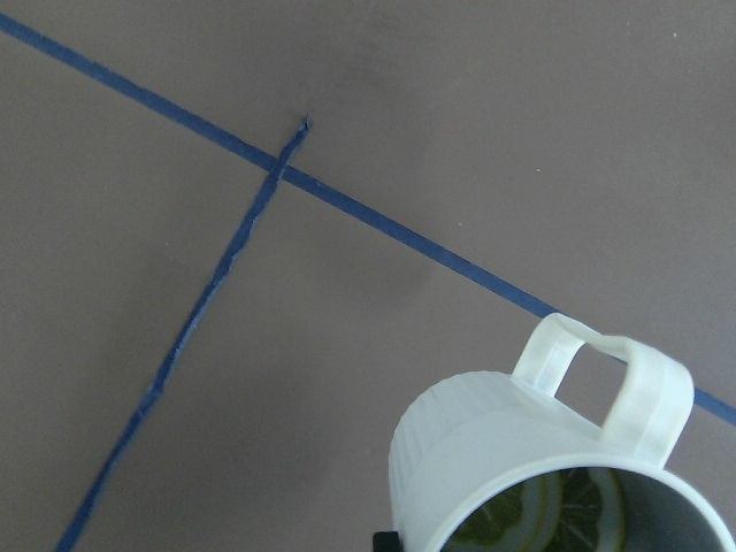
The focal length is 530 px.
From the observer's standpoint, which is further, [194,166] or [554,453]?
[194,166]

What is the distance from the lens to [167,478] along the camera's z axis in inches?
13.22

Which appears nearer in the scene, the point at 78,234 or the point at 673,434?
the point at 673,434

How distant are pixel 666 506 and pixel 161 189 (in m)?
0.303

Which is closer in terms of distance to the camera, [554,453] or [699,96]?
[554,453]

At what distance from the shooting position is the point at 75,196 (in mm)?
328

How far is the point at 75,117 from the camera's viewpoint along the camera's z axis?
1.070 feet

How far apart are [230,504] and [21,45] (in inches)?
12.24

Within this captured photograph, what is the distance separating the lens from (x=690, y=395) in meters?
0.154

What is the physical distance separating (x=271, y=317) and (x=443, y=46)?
202mm

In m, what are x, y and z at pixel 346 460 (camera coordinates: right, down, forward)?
(-0.014, 0.116, 0.342)

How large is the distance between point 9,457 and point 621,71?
45.5 cm

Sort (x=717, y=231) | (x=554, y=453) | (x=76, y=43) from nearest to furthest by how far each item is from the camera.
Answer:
(x=554, y=453), (x=76, y=43), (x=717, y=231)

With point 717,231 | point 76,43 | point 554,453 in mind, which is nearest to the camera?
point 554,453

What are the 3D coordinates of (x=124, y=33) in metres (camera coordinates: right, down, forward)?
(-0.149, -0.150, 0.326)

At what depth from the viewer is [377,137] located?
33.6 centimetres

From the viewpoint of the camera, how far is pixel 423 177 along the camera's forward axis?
0.338m

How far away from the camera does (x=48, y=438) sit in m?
0.331

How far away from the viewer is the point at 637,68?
34.2 centimetres

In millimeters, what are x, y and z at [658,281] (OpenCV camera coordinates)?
(189, 1, 348)

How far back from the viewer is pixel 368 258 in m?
0.338

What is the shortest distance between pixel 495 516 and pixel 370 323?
19.2cm

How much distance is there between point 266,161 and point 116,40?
11.6cm
